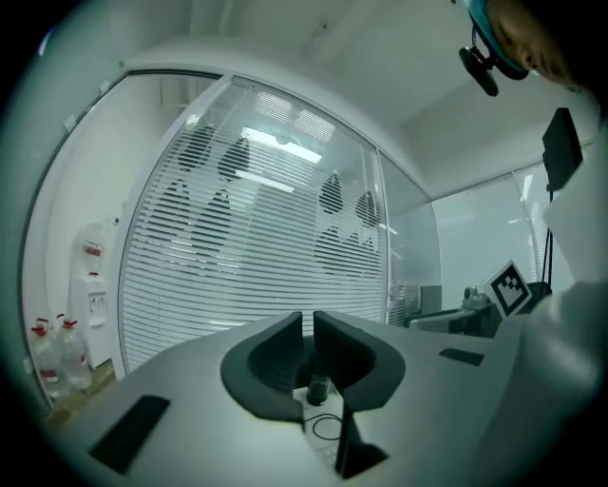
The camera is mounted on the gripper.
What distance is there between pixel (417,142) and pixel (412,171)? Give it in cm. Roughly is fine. 99 cm
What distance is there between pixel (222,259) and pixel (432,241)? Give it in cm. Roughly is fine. 197 cm
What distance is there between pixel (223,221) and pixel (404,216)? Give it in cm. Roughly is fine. 128 cm
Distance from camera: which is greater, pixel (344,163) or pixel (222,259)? pixel (344,163)
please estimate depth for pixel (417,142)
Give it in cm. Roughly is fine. 169 cm
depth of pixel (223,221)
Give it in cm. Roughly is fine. 49 cm
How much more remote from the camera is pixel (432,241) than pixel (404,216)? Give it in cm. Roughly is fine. 28 cm
